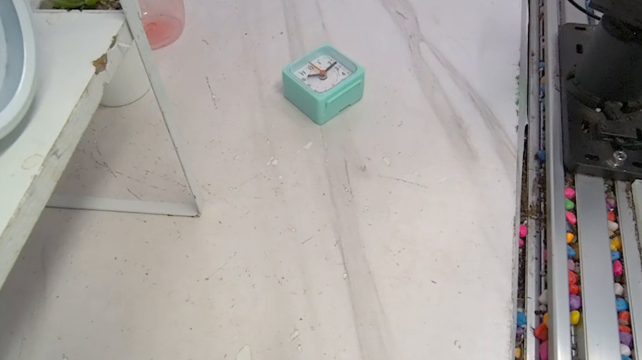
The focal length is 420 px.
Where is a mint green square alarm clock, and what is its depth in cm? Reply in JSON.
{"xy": [323, 78], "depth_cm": 40.9}
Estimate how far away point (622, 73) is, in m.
0.354
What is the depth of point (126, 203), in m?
0.373
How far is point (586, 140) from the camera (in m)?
0.364
